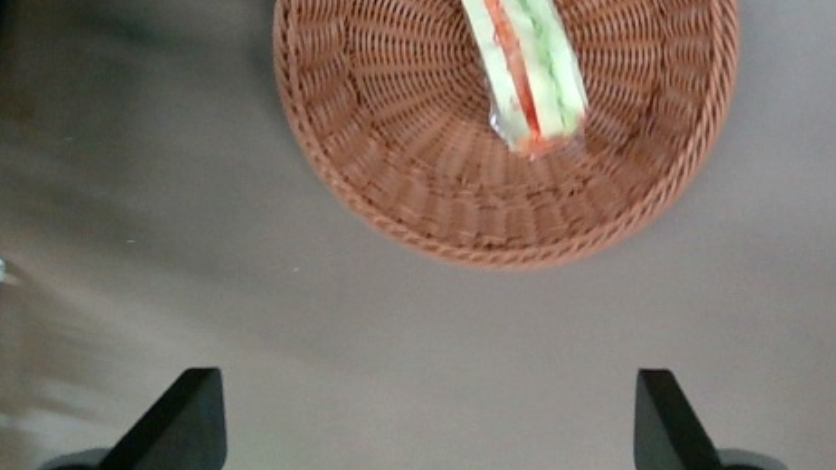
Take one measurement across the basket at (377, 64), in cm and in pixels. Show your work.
Actual size ≈ 29.1 cm
Edges: (274, 38), (737, 38)
Apparent size = 737 − 274 = 463 px
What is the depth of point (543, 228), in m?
0.499
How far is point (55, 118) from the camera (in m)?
0.526
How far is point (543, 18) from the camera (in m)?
0.408
